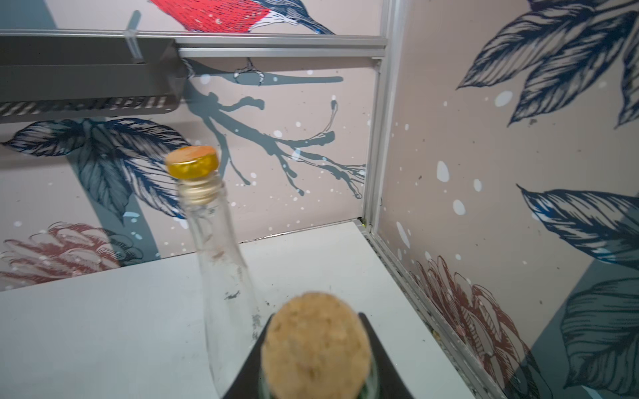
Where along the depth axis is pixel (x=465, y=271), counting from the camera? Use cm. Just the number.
37.2
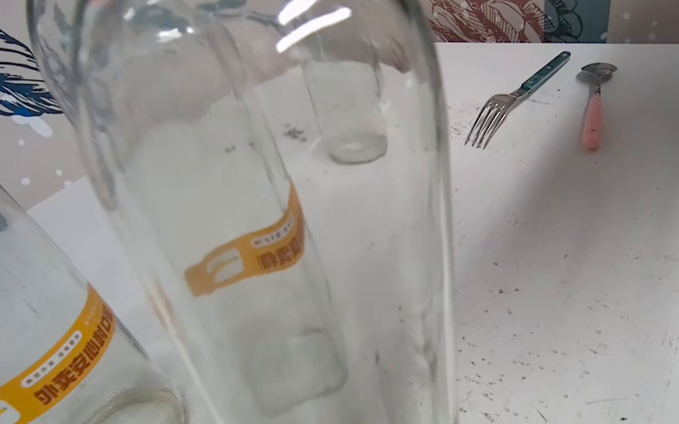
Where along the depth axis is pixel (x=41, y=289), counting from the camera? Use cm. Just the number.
18.4
